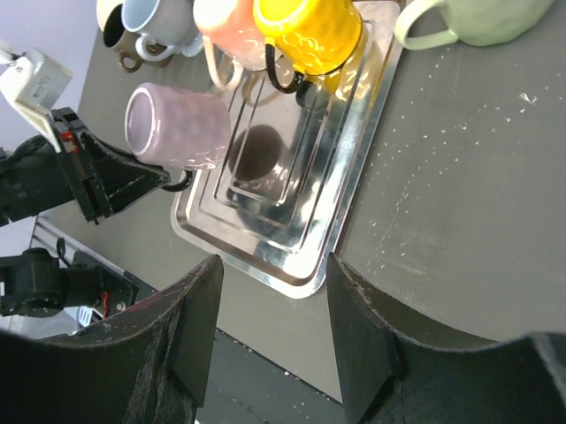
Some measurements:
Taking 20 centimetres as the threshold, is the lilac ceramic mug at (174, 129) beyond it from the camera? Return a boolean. True
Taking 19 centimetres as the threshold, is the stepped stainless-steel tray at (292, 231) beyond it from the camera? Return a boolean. True
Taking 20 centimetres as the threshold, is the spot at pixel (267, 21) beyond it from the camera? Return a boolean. True
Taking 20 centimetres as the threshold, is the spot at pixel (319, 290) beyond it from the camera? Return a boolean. True
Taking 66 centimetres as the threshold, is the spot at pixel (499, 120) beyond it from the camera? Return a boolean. False
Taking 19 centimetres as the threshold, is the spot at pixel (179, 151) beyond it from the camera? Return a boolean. True
